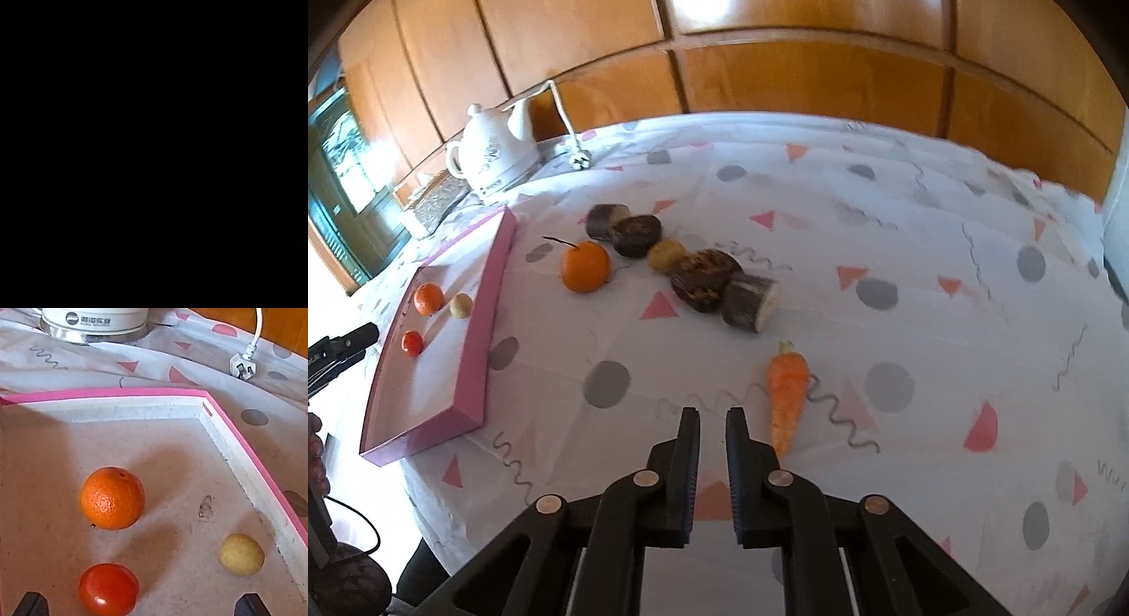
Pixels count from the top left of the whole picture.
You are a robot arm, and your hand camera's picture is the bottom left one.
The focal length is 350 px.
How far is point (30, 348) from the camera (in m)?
0.365
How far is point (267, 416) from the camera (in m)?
0.347
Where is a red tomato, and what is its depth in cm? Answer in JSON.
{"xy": [108, 590], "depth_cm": 16.7}
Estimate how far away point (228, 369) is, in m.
0.409
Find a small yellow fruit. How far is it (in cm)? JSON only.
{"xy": [241, 554], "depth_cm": 19.9}
